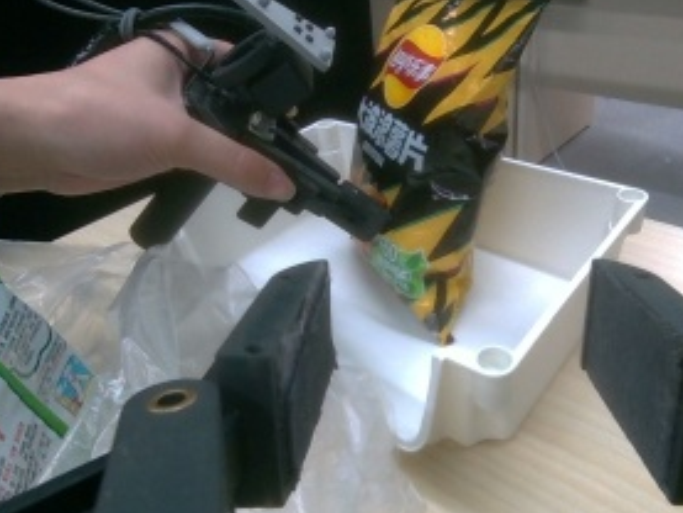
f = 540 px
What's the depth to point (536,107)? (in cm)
167.5 cm

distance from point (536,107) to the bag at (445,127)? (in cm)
153.3 cm

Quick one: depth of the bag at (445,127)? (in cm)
31.1 cm

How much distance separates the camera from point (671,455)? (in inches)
2.8 in

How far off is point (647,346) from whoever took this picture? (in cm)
7.6 cm

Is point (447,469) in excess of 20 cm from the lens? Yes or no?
yes

